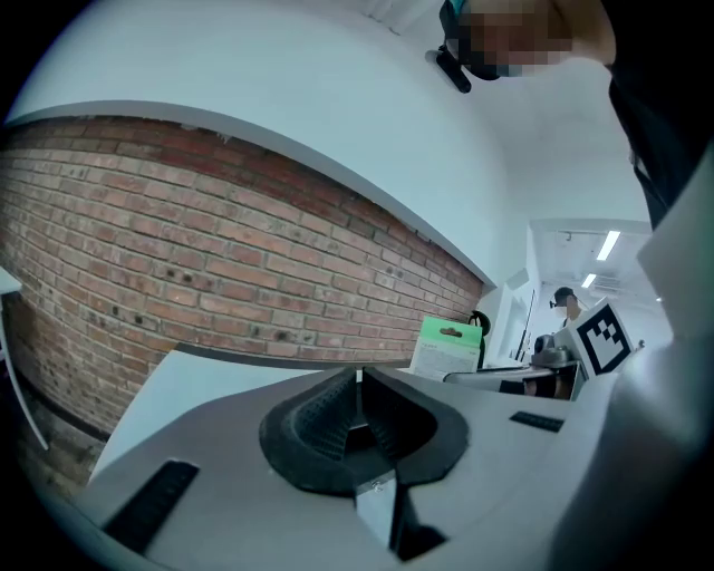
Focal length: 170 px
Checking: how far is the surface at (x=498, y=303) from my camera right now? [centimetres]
116.8 centimetres
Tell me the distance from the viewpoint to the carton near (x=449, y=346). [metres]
0.167 metres
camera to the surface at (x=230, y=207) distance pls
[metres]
0.413 metres
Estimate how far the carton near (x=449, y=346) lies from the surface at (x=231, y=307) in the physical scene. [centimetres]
57.3 centimetres
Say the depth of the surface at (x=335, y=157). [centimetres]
42.0 centimetres
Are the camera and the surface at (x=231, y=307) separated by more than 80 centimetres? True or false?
false
